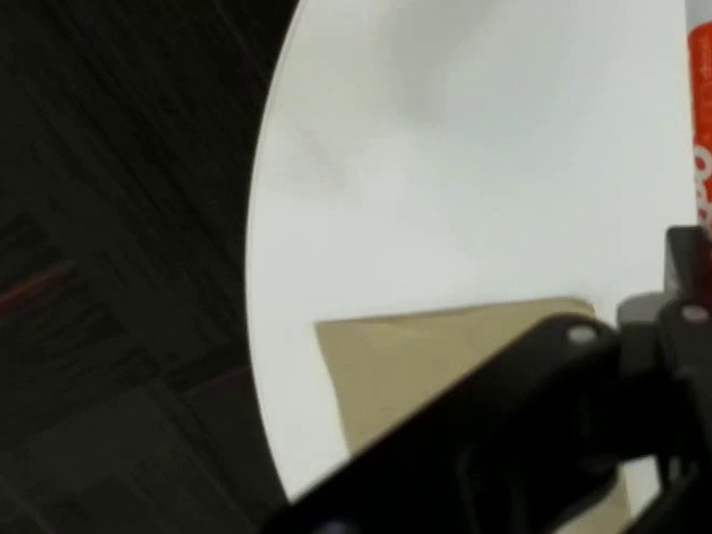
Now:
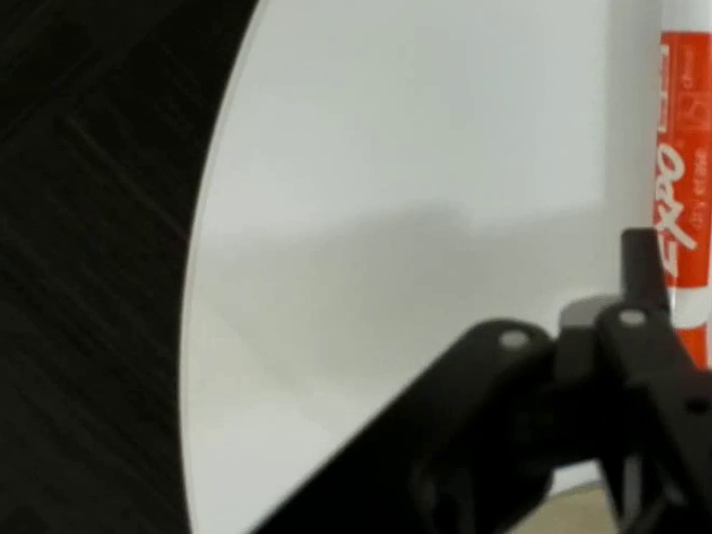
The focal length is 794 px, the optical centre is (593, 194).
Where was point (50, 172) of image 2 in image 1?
out of view
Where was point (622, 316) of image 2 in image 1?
on the gripper
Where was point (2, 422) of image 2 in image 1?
[17, 133]
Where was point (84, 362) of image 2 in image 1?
[101, 95]
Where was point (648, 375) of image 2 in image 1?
on the gripper
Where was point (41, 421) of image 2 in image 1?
[53, 140]
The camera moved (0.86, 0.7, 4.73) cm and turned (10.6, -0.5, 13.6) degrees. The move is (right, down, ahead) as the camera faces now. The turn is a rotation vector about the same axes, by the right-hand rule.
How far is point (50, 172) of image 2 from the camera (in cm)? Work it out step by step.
In image 1: out of view, so can't triangulate
Estimated depth ≈ 93.1 cm
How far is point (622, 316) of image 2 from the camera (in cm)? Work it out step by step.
In image 1: it moves with the camera, so can't triangulate
Estimated depth ≈ 12.6 cm
